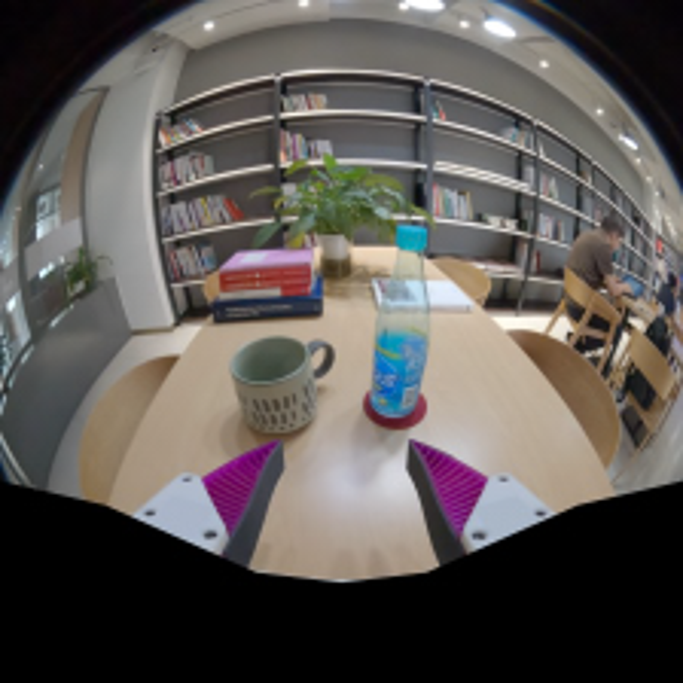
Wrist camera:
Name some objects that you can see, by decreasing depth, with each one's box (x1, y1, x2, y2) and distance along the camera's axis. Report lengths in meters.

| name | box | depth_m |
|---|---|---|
| red book | [223, 198, 244, 223] | 1.749 |
| wooden chair | [433, 256, 491, 305] | 0.949 |
| wooden chair | [204, 271, 220, 302] | 0.880 |
| open white book | [372, 277, 473, 311] | 0.620 |
| green potted plant | [253, 156, 433, 277] | 0.595 |
| dark blue book | [210, 274, 323, 323] | 0.554 |
| red book | [220, 250, 314, 287] | 0.548 |
| green ceramic mug | [232, 335, 335, 433] | 0.361 |
| red round coaster | [363, 393, 427, 430] | 0.333 |
| clear plastic bottle | [369, 226, 430, 418] | 0.254 |

